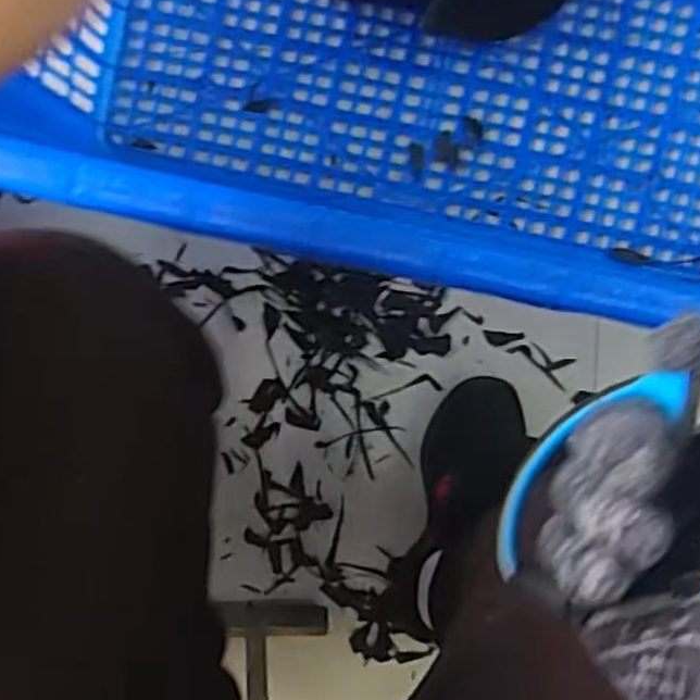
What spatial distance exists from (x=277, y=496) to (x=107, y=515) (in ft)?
1.48

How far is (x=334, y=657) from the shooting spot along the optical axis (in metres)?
0.82

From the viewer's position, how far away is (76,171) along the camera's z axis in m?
0.38

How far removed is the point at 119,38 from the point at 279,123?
0.17 m

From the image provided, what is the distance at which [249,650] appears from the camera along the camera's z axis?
0.77 meters

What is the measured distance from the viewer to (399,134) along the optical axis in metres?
0.77

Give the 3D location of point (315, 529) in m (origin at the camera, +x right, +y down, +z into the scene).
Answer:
(-0.041, 0.185, 0.801)

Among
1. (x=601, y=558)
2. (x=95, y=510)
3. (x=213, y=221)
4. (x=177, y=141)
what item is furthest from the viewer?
(x=177, y=141)

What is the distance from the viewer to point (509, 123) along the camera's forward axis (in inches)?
30.85

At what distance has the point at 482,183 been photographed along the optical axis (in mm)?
786

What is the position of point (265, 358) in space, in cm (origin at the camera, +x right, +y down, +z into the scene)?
(-8.9, 0.8, 77.8)

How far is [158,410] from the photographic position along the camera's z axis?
1.223 feet

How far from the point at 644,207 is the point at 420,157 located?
8.53 inches

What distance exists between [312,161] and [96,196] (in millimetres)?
412

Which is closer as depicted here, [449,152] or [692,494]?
[692,494]

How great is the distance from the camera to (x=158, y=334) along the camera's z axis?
36.9 cm

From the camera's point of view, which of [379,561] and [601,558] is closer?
[601,558]

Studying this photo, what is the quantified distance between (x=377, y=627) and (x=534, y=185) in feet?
1.53

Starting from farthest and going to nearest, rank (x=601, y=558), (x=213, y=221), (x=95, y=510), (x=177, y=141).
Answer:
(x=177, y=141), (x=213, y=221), (x=95, y=510), (x=601, y=558)

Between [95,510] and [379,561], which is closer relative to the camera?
[95,510]

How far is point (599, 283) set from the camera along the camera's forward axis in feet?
1.36

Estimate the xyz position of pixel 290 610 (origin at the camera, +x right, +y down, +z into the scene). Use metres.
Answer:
(-0.066, 0.268, 0.797)

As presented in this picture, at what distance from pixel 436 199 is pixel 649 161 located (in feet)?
0.65
